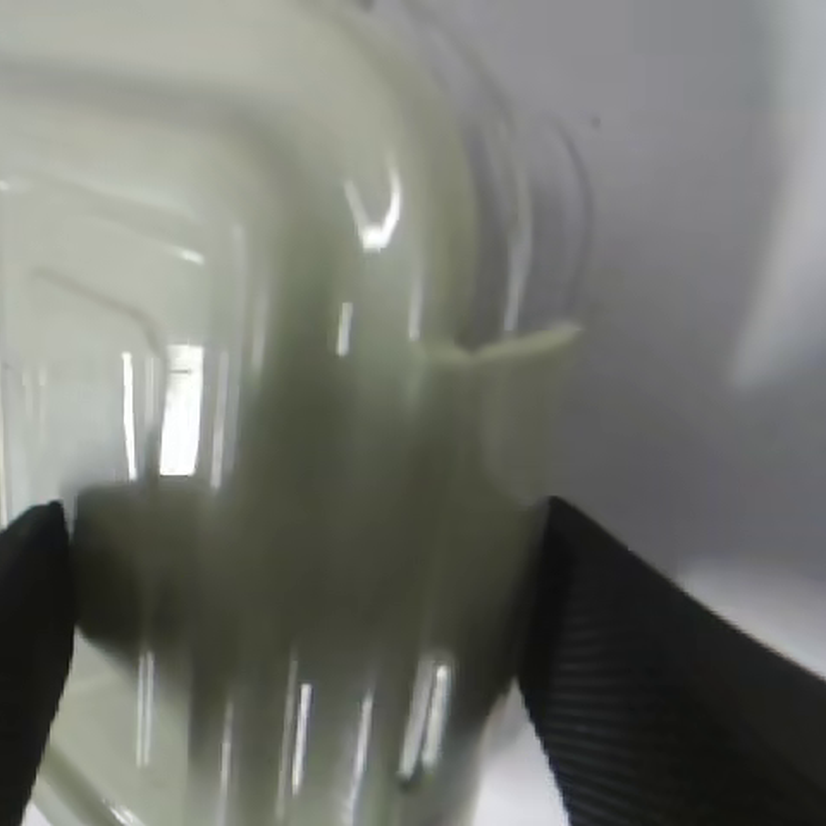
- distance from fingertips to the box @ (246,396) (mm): 38
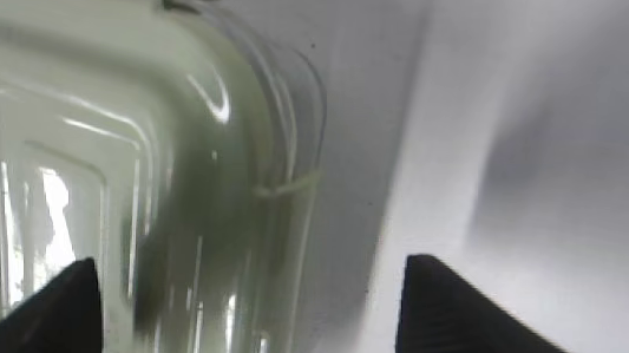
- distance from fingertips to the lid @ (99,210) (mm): 39
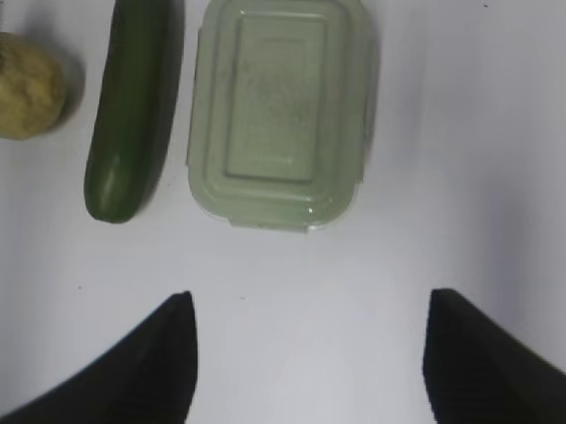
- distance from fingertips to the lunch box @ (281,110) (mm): 184
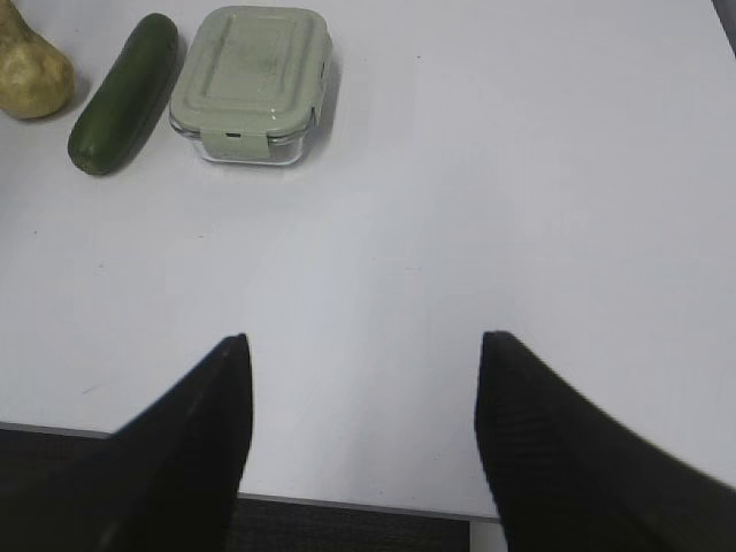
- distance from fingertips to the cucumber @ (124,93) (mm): 383
